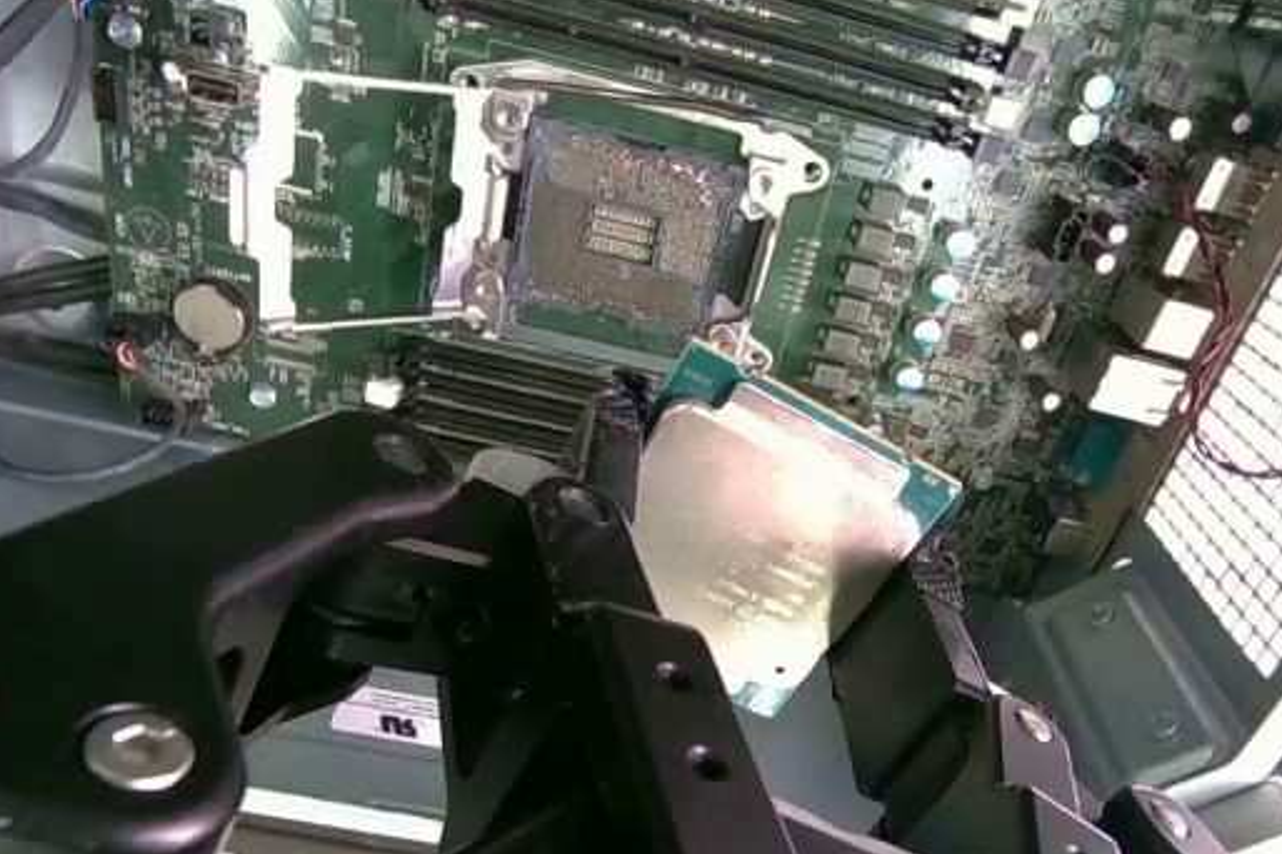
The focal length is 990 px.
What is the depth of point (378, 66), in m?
0.256
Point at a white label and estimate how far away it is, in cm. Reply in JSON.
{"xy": [378, 712], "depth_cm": 23.2}
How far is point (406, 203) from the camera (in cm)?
27.5
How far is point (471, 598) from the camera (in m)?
0.109
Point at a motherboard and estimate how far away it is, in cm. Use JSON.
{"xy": [438, 206], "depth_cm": 27.5}
